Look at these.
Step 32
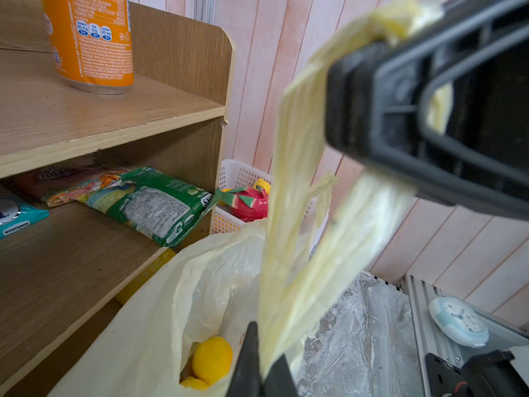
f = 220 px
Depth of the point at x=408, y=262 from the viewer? Along the camera's viewing axis, the point at x=408, y=262 is 619 mm out.
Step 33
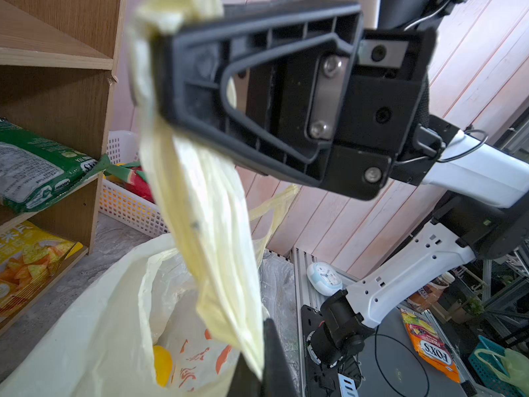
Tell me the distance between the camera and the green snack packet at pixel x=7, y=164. The z-distance from the camera to the green snack packet at pixel x=7, y=164 is 222 mm.
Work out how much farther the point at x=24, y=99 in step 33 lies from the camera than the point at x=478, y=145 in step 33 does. Along the optical axis, the point at x=24, y=99 in step 33 lies beyond the point at x=478, y=145 in step 33 by 53 mm.
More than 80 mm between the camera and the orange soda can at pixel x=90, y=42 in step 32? Yes.
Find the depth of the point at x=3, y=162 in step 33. The point at x=3, y=162 in step 33 has a depth from the camera of 221 mm.
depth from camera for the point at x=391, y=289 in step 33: Relative to the camera, the point at x=391, y=289 in step 33 sits at a depth of 365 mm.
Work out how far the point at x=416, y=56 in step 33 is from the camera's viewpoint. The camera is separated from the point at x=416, y=56 in step 33 by 92 mm.
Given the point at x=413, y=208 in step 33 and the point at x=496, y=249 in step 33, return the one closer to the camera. In the comparison between the point at x=413, y=208 in step 33 and the point at x=496, y=249 in step 33, the closer to the camera is the point at x=496, y=249 in step 33.
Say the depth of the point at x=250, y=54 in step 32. Seen from the camera, the point at x=250, y=54 in step 32 lies at a depth of 583 mm.
